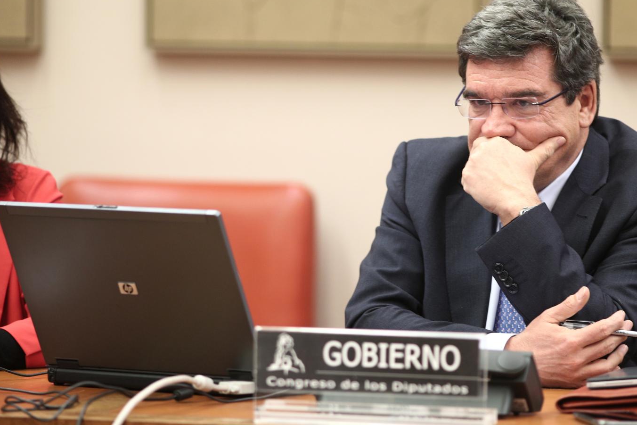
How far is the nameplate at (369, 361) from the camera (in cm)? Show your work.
Endpoints: (253, 360), (480, 363)
Actual span ≈ 28.8 cm
Span in the image = sqrt((480 - 253)^2 + (363 - 360)^2) = 227 px
Focal length ≈ 3100 px
Depth = focal length * actual span / span in the image = 3100 * 28.8 / 227 = 393.3 cm
